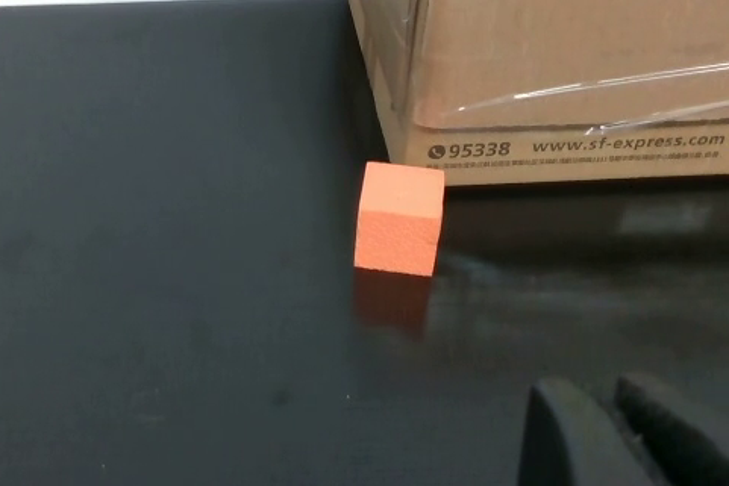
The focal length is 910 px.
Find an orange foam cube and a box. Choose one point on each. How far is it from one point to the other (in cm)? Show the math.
Orange foam cube: pixel (400, 206), depth ≈ 41.5 cm
Box: pixel (544, 34), depth ≈ 41.0 cm
Difference across the image ≈ 9.9 cm
Depth difference = 41.5 - 41.0 = 0.5 cm
Straight-line distance = sqrt(difference across the image^2 + depth difference^2) = sqrt(9.9^2 + 0.5^2) = 9.9 cm
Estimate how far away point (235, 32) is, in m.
0.602
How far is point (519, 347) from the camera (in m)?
0.395
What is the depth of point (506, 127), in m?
0.446
